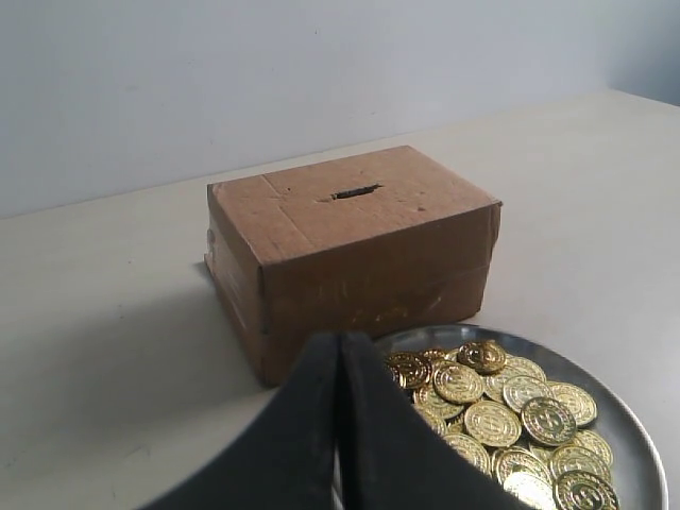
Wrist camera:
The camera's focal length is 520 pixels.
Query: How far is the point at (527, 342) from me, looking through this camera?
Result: Approx. 39.1 centimetres
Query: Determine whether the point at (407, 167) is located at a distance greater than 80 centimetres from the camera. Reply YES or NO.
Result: NO
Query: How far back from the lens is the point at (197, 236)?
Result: Approx. 54.8 centimetres
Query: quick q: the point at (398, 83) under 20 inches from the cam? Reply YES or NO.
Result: NO
